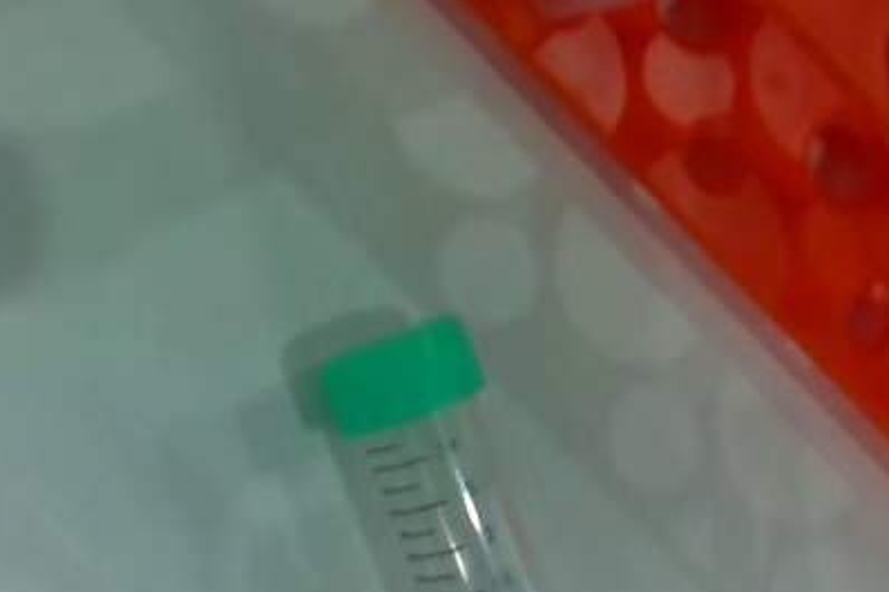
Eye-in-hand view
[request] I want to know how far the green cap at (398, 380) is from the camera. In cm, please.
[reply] 18.0
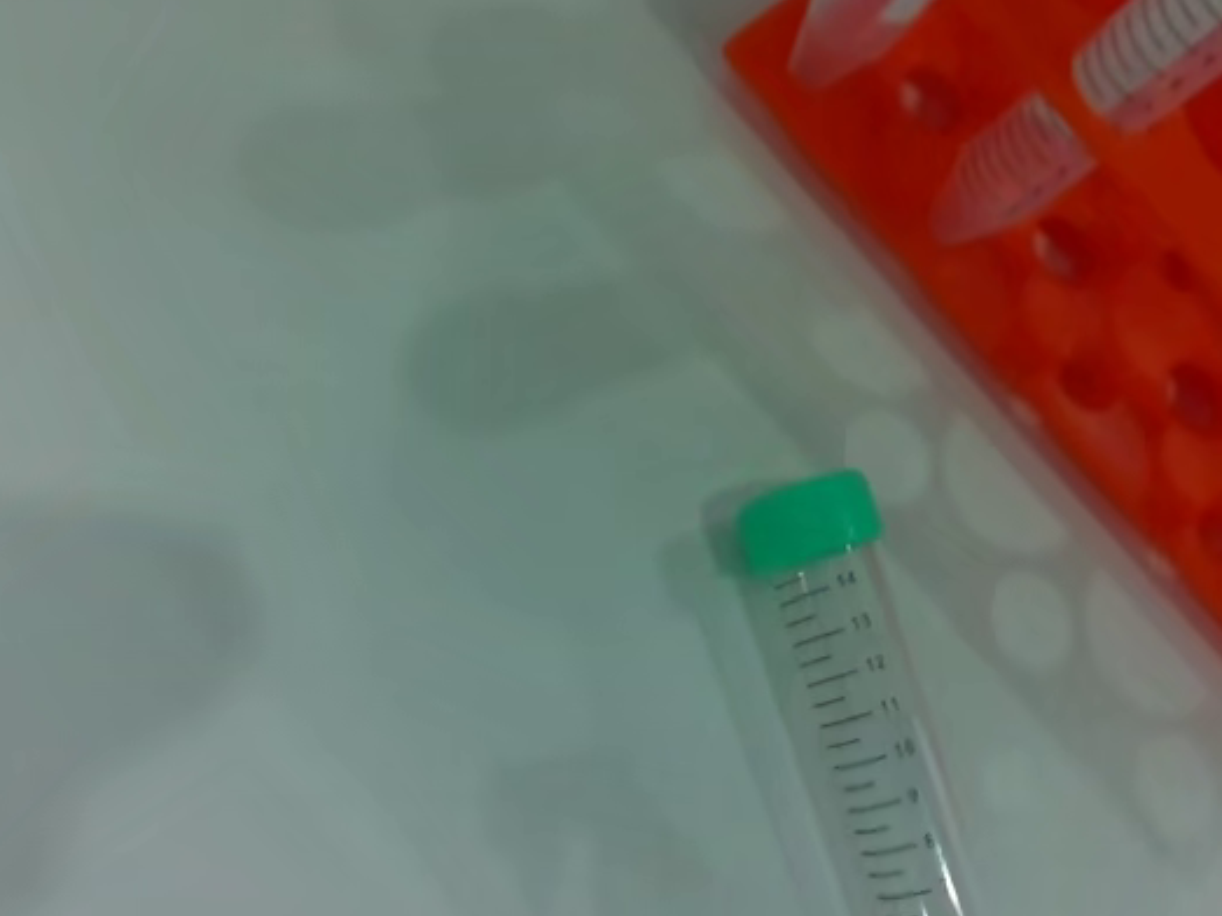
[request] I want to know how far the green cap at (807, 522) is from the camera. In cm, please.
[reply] 21.3
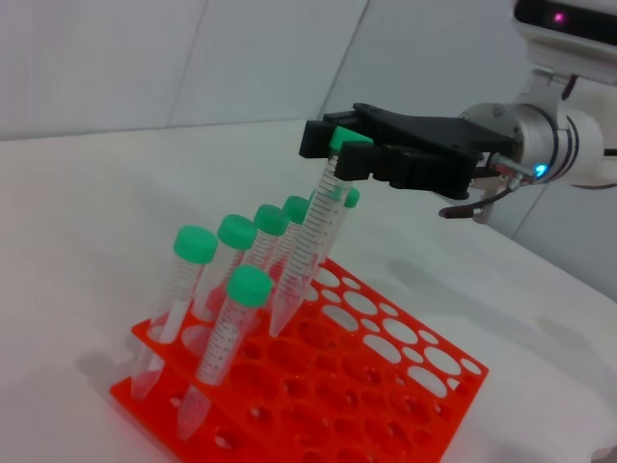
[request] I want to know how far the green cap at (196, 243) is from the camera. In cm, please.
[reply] 29.6
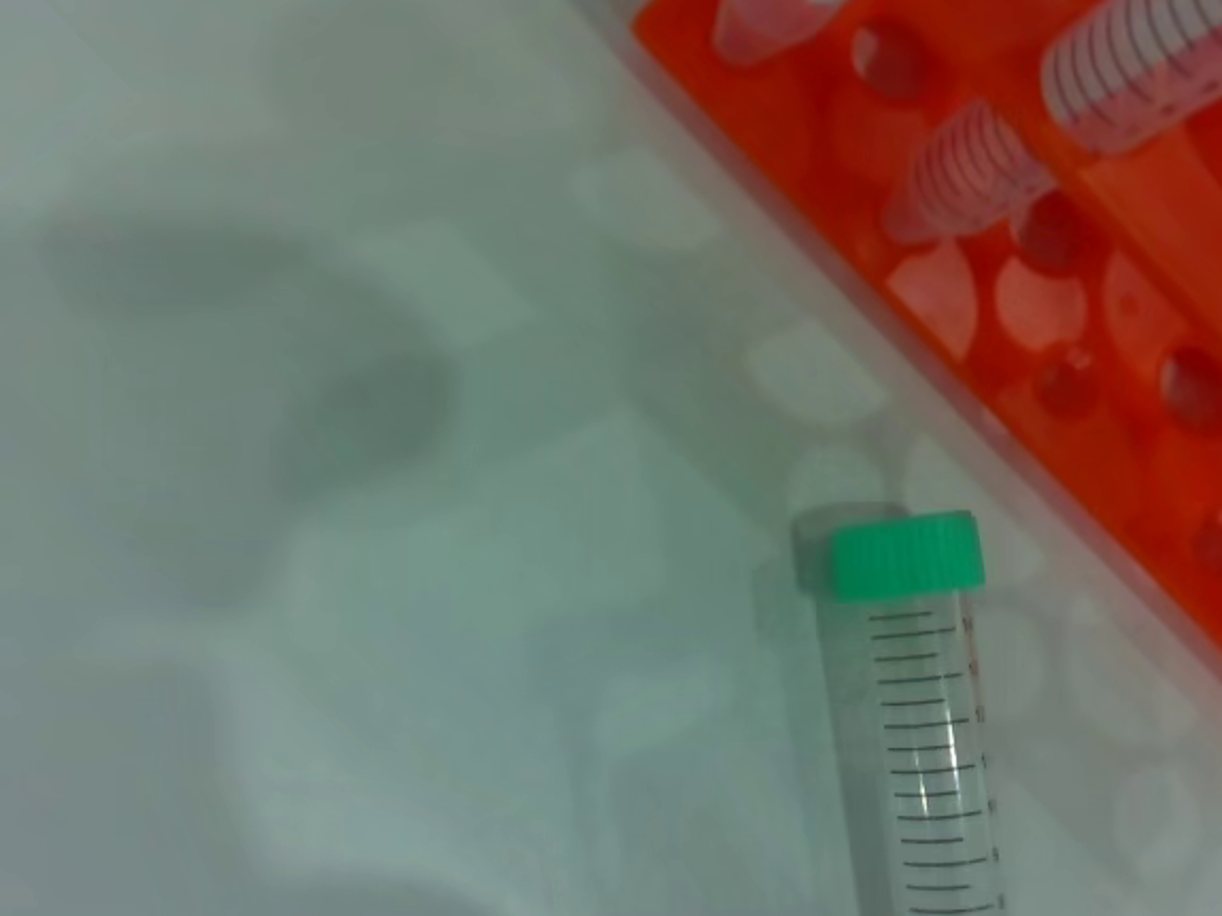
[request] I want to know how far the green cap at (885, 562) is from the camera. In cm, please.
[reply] 18.6
